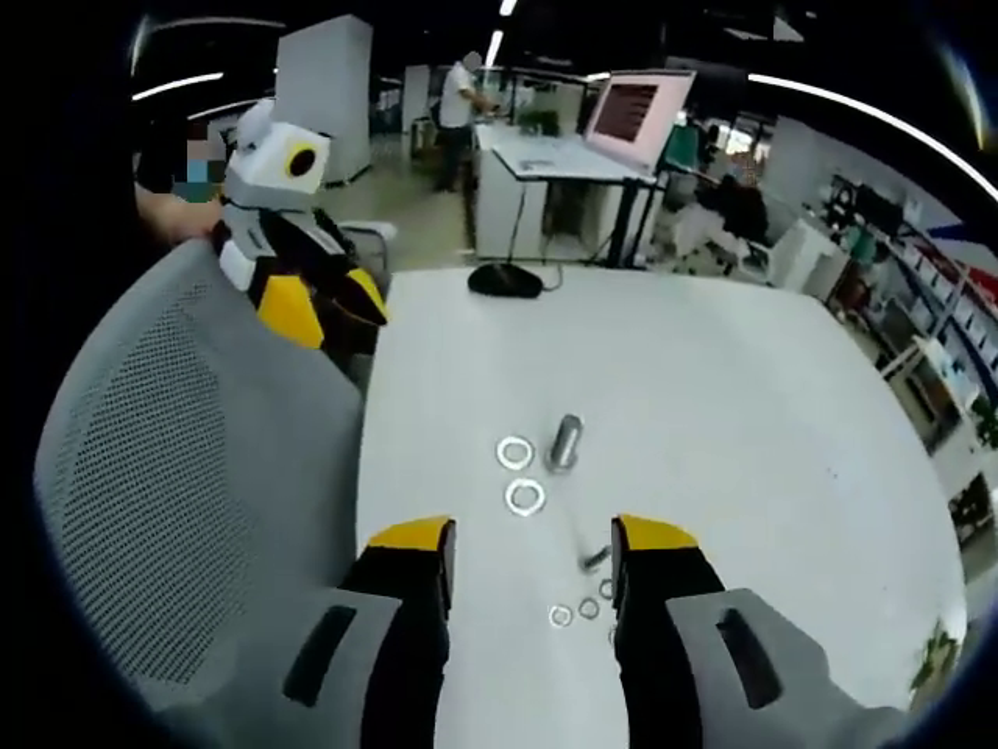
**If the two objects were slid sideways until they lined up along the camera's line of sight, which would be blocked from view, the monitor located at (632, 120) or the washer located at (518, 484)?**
the monitor

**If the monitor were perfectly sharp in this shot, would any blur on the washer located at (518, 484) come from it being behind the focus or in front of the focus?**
in front of the focus

